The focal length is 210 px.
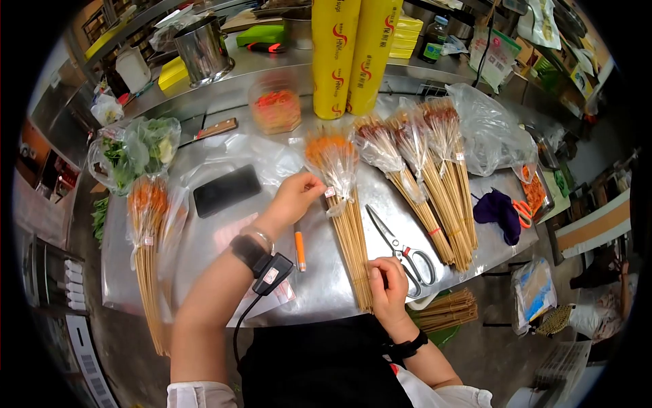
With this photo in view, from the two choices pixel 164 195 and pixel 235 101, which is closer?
pixel 164 195

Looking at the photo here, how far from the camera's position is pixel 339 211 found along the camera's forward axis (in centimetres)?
39.0

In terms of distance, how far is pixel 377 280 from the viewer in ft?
1.05

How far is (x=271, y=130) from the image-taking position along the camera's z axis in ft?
1.57

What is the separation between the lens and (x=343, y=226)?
0.39 metres

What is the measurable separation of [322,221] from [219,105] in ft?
1.60

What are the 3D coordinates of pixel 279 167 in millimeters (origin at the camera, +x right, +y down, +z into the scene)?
(-118, -90, 469)

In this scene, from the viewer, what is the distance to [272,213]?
30.5 centimetres

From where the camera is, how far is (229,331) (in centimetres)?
35.7

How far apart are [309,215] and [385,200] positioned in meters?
0.17

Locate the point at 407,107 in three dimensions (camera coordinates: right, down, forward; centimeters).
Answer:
(18.5, -23.4, 43.0)

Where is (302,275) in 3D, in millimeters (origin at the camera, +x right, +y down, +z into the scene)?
(-54, 135, 388)

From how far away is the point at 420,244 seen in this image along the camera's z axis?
0.41m

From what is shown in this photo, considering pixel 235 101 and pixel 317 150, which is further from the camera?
pixel 235 101

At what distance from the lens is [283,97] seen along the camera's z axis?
47.8 centimetres

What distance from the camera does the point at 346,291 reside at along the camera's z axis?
1.245 feet

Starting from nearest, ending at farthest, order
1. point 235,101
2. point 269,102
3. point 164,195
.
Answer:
point 164,195 → point 269,102 → point 235,101

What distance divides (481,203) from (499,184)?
0.17 metres

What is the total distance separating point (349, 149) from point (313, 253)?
0.23m

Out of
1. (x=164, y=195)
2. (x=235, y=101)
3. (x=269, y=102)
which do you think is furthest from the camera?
(x=235, y=101)

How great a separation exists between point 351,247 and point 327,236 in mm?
64

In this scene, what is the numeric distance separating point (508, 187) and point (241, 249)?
785 millimetres
